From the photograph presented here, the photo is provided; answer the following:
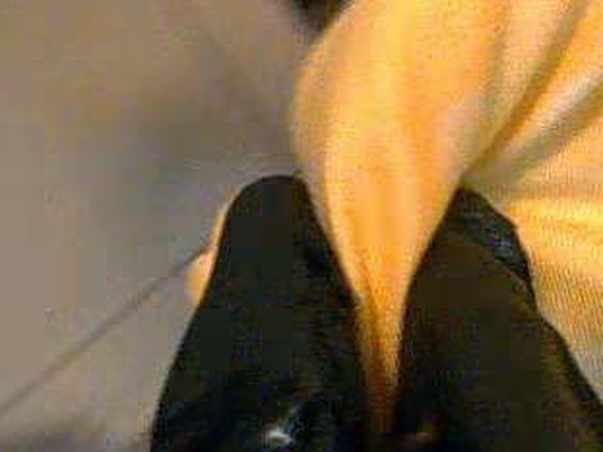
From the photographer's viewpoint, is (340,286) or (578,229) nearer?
(340,286)

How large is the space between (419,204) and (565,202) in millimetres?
27

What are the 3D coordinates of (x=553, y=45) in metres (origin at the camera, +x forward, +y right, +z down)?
(0.079, 0.026, -0.018)

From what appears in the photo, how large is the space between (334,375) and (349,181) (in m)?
0.018

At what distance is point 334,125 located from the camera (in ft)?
0.240

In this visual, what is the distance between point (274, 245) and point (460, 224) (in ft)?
0.062

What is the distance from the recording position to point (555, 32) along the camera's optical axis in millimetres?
77

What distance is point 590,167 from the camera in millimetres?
90

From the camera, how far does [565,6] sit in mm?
76

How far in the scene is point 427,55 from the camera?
72mm

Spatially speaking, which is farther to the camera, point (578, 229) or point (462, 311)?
point (578, 229)

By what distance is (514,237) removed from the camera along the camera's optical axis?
7.7 centimetres

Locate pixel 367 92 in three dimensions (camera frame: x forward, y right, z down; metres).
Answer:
(0.072, 0.006, -0.012)

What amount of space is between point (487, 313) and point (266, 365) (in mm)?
19

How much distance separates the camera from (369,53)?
7.3cm

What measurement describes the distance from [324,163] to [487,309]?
0.019 m

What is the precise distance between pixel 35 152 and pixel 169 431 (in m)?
0.836

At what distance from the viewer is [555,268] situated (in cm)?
9.2

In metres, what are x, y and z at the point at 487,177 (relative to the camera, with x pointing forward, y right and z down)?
(0.089, 0.021, -0.005)

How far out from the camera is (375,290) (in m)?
0.072
